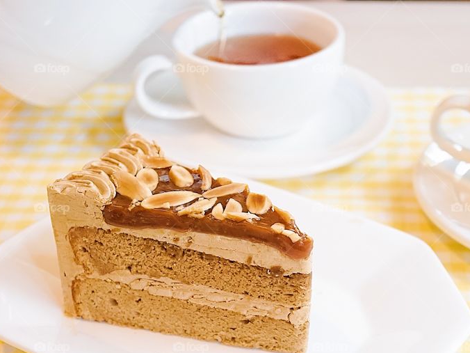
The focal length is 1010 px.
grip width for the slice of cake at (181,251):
6.9 cm
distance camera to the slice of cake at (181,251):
41.8 cm
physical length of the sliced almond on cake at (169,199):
2.4 cm
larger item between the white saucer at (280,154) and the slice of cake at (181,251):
The white saucer
